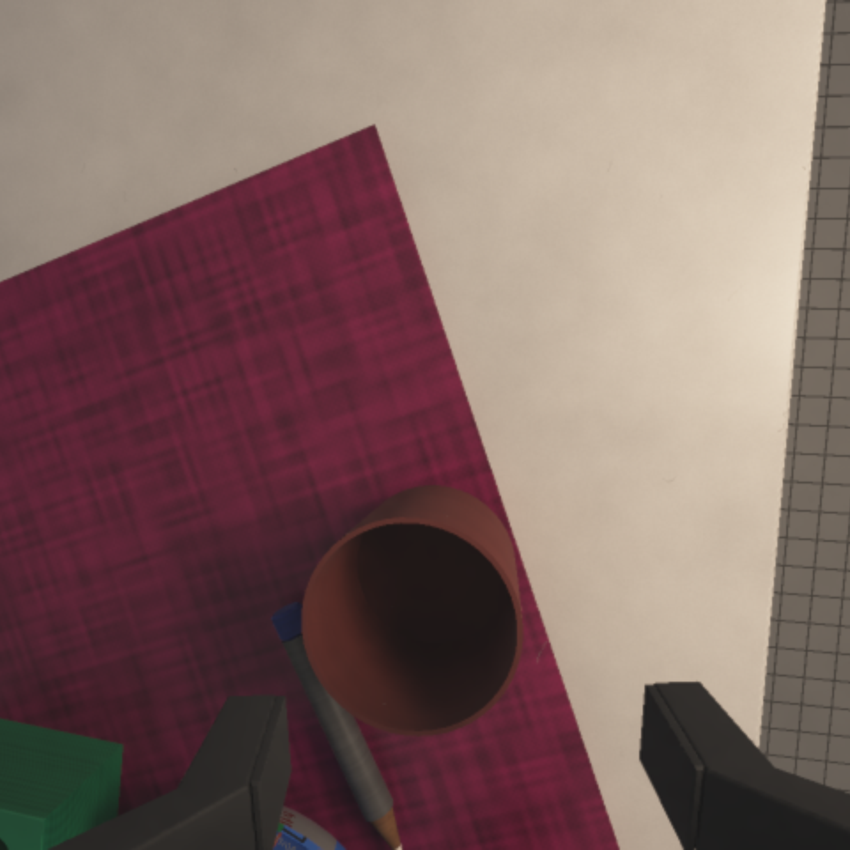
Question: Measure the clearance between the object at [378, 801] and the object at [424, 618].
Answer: 2.1 centimetres.

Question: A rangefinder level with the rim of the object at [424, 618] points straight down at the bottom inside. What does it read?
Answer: 5.5 centimetres.

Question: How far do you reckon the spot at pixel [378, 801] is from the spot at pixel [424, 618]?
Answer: 6.8 centimetres.

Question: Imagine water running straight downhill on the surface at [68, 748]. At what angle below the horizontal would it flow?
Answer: 90 deg.

